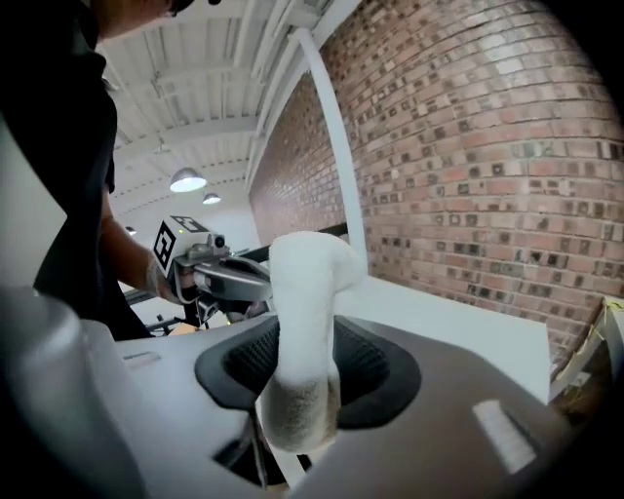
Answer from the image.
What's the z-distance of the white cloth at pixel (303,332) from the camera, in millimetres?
about 98 mm
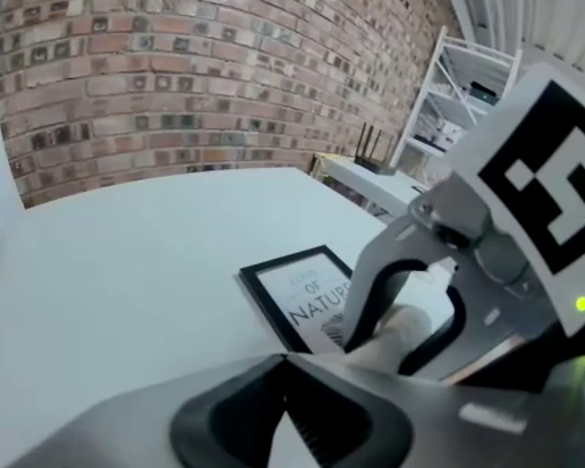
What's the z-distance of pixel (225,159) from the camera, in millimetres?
about 741 mm
